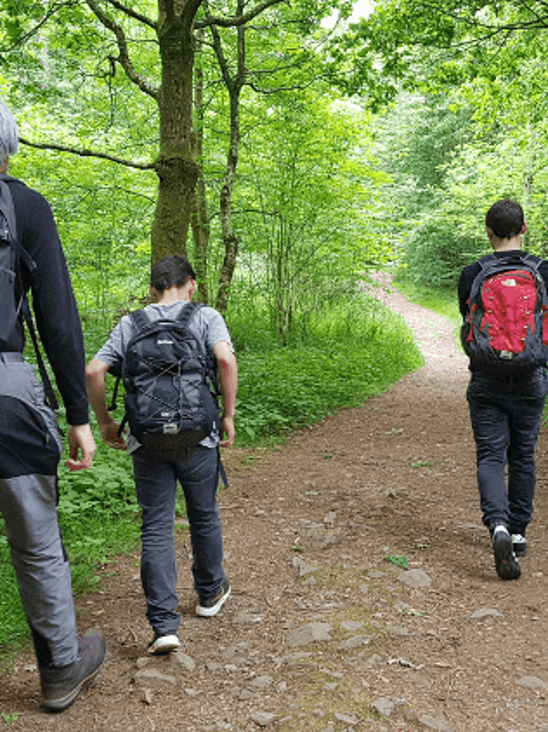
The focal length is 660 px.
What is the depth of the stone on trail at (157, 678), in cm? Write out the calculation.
Endpoints: (133, 679), (175, 679)
Real span ≈ 18.6 cm
Span in the image = 175 - 133 = 42 px
Distance = focal length * real span / span in the image = 660 * 18.6 / 42 = 292.3 cm
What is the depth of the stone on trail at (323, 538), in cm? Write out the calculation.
Endpoints: (301, 537), (341, 537)
Real span ≈ 28.0 cm
Span in the image = 341 - 301 = 40 px
Distance = focal length * real span / span in the image = 660 * 28.0 / 40 = 462.0 cm
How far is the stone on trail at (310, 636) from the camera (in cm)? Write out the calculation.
Endpoints: (287, 639), (332, 628)
Real span ≈ 23.0 cm
Span in the image = sqrt((332 - 287)^2 + (639 - 628)^2) = 46 px
Distance = focal length * real span / span in the image = 660 * 23.0 / 46 = 330.0 cm
